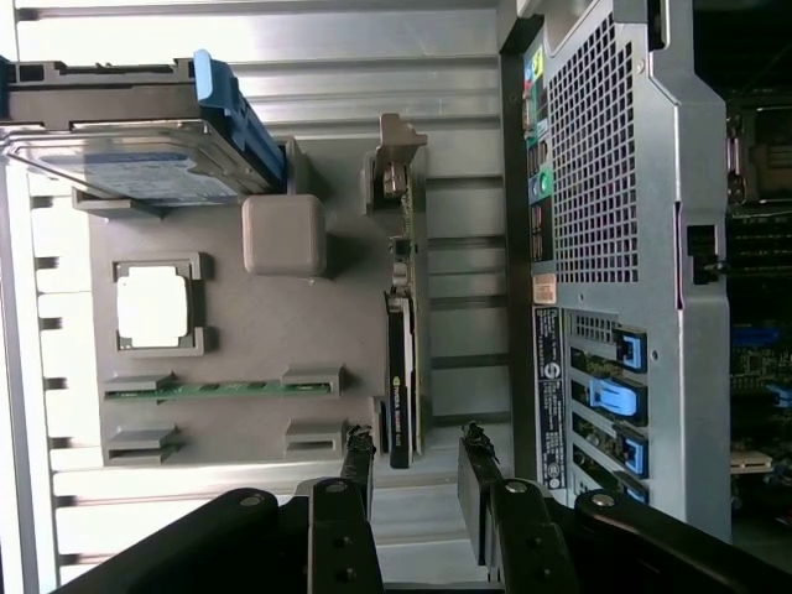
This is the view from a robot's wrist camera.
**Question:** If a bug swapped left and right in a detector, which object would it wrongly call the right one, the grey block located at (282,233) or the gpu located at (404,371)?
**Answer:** the grey block

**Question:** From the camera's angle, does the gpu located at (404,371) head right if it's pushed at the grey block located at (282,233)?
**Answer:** no

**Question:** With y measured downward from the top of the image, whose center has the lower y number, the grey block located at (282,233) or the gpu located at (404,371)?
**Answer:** the grey block

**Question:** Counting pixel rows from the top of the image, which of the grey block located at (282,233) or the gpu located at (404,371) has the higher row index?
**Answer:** the gpu

